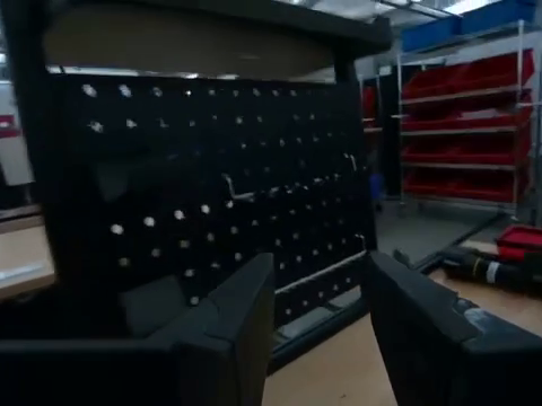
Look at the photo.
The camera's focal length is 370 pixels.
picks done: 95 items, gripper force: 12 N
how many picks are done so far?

95 items

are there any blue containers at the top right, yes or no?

Yes, up on top of the rack.

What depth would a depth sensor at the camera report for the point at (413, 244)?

About 2.56 m.

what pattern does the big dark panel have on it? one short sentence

It has rows of evenly spaced round holes.

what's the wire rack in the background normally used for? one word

Storage

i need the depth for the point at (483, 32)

About 2.65 m.

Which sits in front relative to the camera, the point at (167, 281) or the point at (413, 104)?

The point at (167, 281).

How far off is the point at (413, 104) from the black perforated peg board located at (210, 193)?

About 3.42 m.

